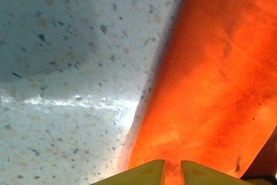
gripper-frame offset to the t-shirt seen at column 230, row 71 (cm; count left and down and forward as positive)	-3.9, -1.9, +7.1
